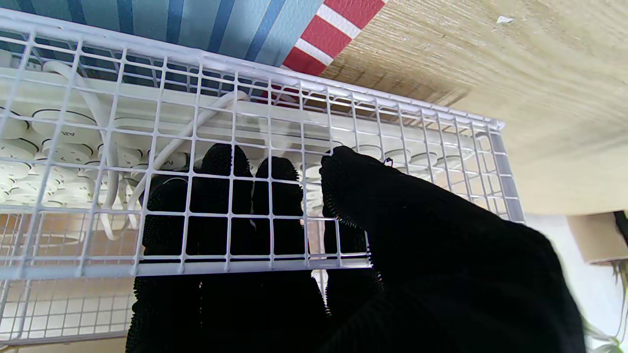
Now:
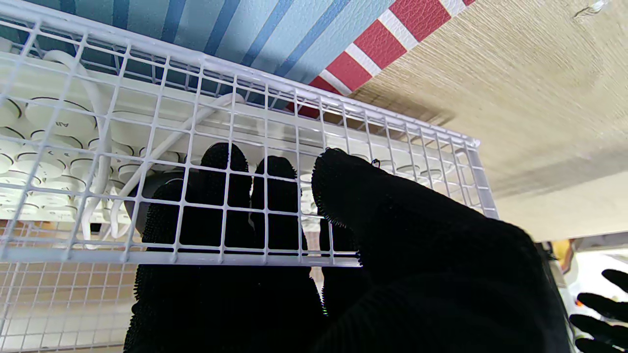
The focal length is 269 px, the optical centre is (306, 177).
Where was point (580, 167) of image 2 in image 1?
out of view
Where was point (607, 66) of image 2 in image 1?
out of view
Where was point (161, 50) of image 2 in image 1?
moved
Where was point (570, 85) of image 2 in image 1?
out of view
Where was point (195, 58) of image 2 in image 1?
moved
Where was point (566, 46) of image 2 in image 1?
out of view
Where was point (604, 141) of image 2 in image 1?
out of view
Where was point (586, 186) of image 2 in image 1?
out of view
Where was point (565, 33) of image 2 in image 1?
out of view
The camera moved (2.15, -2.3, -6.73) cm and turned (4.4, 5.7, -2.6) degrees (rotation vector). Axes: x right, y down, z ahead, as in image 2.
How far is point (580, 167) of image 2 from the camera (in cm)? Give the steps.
Same point in image 1: out of view, so can't triangulate
Depth by eye ~ 27.8 cm
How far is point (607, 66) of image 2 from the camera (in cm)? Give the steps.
Same point in image 1: out of view, so can't triangulate
Depth by eye ~ 14.2 cm
